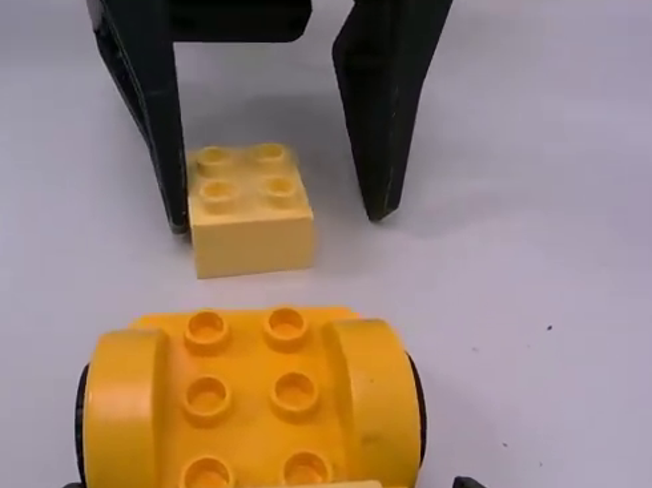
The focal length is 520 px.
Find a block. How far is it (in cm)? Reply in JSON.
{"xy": [249, 209], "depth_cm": 13.9}
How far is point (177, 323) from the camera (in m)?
0.112
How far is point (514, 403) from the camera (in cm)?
12.4
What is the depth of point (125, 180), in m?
0.180
